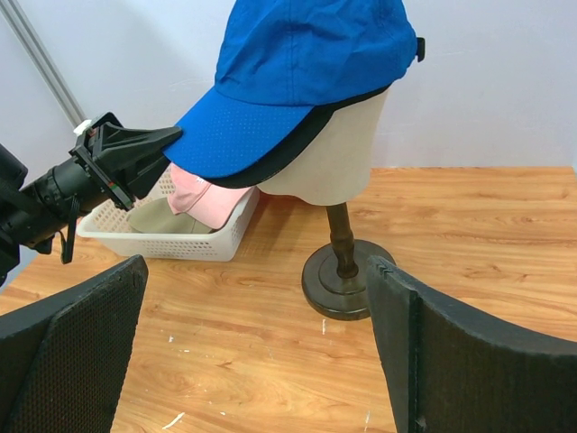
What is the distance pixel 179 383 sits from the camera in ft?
1.868

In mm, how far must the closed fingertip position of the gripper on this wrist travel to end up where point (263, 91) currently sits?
234

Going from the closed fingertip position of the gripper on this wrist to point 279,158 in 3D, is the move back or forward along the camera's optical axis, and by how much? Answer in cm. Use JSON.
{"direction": "forward", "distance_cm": 20.7}

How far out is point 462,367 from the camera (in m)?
0.076

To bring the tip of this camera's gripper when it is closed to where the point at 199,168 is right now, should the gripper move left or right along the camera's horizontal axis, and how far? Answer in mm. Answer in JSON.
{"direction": "left", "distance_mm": 71}

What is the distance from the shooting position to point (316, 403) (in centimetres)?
50.9

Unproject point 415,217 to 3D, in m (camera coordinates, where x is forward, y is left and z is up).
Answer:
(0.722, -0.232, -0.002)

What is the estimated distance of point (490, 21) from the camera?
0.617 meters

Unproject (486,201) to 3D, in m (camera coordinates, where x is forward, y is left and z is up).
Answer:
(0.715, -0.358, 0.027)

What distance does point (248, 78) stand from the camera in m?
0.346

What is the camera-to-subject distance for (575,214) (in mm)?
651

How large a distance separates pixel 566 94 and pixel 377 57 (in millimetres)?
506

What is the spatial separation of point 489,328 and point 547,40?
0.708 meters

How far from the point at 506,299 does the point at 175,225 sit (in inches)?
23.04

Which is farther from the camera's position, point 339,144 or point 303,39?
point 339,144

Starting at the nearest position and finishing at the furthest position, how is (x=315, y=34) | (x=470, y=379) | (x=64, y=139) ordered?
(x=470, y=379)
(x=315, y=34)
(x=64, y=139)

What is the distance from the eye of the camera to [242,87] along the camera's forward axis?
352 millimetres

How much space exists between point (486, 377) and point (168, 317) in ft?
2.194

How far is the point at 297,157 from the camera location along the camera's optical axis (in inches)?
14.62

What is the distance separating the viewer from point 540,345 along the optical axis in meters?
0.069

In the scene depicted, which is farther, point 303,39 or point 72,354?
point 303,39

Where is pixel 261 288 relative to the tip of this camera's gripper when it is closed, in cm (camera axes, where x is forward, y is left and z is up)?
(52.7, 3.7, -10.6)

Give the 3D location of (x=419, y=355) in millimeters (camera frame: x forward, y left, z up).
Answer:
(97, -32, -34)

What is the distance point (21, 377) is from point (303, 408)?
1.619 ft

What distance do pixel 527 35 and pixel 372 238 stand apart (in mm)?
402

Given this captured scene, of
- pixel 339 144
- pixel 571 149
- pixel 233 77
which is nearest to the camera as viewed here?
pixel 233 77
